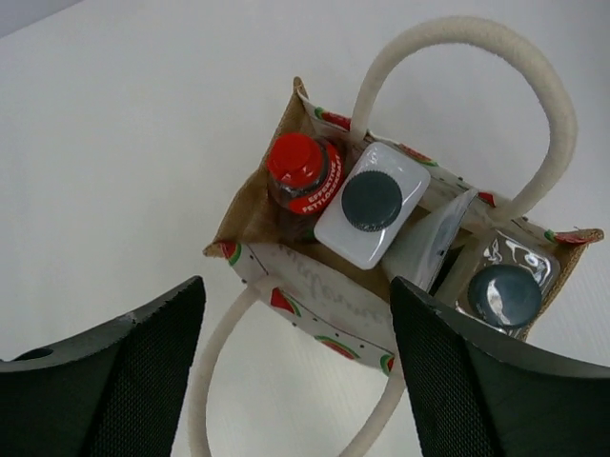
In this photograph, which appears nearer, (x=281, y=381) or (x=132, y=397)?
(x=132, y=397)

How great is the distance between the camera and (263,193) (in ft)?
0.887

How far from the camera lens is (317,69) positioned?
0.416 metres

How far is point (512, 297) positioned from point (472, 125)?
242 mm

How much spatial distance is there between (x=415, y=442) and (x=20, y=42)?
677 millimetres

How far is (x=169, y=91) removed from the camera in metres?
0.444

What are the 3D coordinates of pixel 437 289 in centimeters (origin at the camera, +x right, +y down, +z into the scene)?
(9.2, 4.1, 26.0)

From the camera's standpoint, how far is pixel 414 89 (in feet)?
1.299

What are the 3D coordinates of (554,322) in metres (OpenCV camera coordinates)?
(0.239, 0.087, 0.353)

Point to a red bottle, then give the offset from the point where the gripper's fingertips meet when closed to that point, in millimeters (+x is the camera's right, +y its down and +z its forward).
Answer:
(301, 169), offset (2, -54, 57)

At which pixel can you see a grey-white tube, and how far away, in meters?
(430,246), 0.213 meters

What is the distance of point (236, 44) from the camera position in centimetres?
43.6

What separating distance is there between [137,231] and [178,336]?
354mm

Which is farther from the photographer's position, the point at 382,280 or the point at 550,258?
the point at 382,280

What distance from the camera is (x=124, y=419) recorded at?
8.2 cm

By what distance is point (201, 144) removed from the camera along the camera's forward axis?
431mm

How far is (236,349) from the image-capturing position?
1.318 feet

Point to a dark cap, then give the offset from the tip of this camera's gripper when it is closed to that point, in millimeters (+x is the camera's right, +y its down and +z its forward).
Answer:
[505,291], offset (112, 12, 51)

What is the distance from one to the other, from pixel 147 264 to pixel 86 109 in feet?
0.699

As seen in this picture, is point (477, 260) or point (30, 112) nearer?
point (477, 260)
